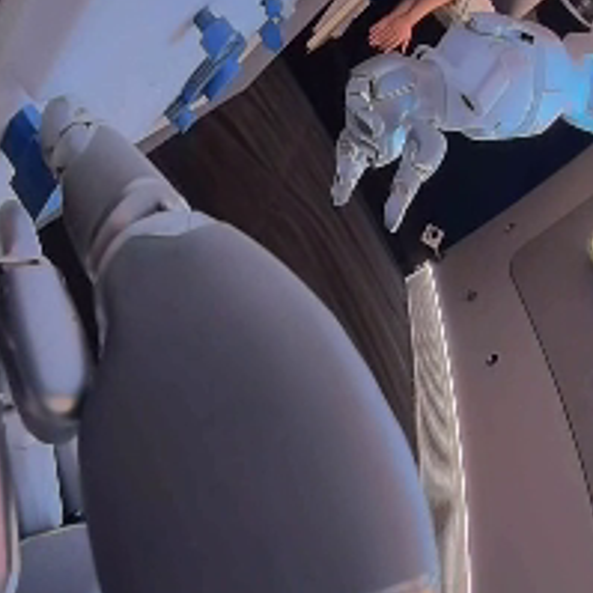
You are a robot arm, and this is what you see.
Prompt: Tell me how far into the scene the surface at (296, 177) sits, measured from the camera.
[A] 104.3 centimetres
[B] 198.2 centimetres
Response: [B]

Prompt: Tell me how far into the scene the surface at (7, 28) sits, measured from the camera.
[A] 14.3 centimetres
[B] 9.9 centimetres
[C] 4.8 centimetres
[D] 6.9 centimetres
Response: [D]

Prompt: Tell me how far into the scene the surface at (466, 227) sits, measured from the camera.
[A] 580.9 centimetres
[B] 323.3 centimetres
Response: [B]

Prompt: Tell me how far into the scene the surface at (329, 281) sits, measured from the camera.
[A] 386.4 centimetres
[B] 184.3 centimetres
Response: [B]

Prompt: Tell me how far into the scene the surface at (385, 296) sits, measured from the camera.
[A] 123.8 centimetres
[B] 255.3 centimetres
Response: [B]

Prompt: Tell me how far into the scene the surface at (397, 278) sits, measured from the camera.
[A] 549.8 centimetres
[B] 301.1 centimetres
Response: [B]

